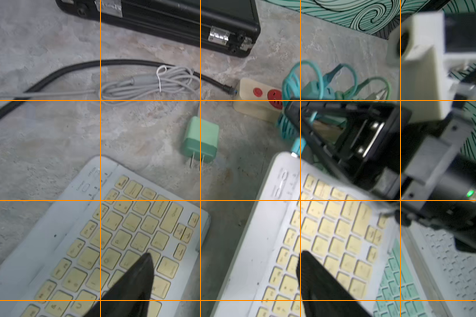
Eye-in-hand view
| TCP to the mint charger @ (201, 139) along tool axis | 15.8 cm |
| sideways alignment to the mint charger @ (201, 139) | 3.1 cm to the left |
